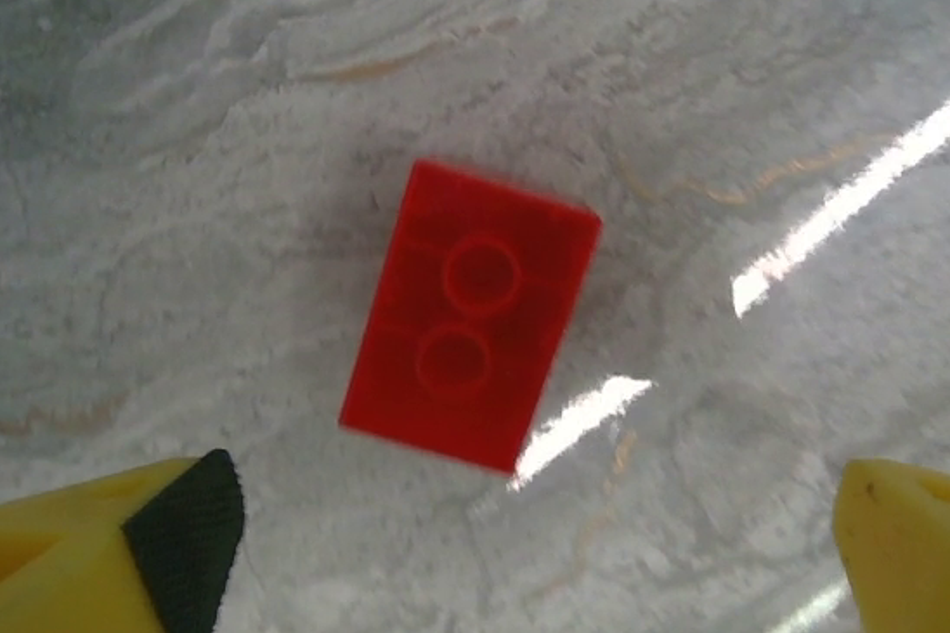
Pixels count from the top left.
(1) Which vertical adjustment, up or down in the camera picture, aims the jaws straight at the small square near (488, 259)?
Solution: up
